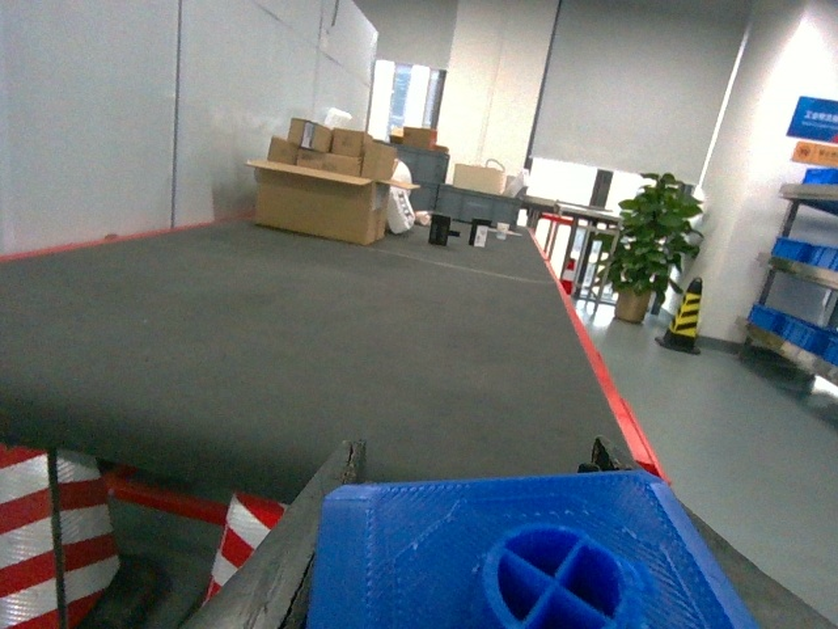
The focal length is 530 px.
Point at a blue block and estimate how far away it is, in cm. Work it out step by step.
Position in the image: (597, 551)
Edges: (317, 550), (707, 550)
Span in the image = 707 - 317 = 390 px
True span ≈ 4.8 cm
Depth = focal length * true span / span in the image = 530 * 4.8 / 390 = 6.5 cm
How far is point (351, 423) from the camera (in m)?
0.703
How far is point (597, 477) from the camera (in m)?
0.075
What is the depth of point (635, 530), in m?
0.068
